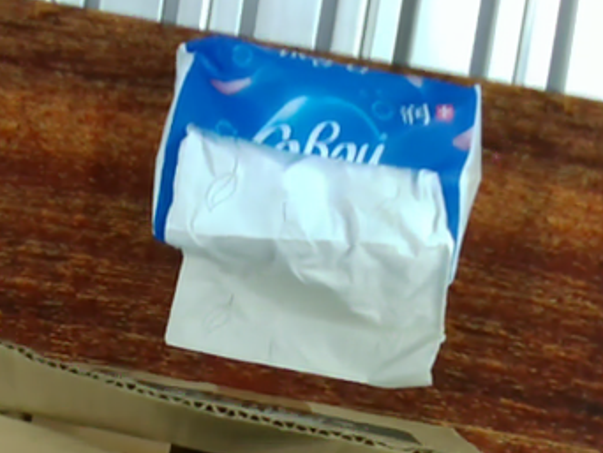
how wide the blue-and-white tissue packet seen at (x=318, y=159) is? Tell me briefly.
The blue-and-white tissue packet seen at (x=318, y=159): about 140 mm.
how far the blue-and-white tissue packet seen at (x=318, y=159) from the box seen at (x=80, y=427)
Tell me briefly.
168 mm
Hey, which is nearer the camera, the blue-and-white tissue packet seen at (x=318, y=159) or the box seen at (x=80, y=427)? Tell me briefly.
It's the box.
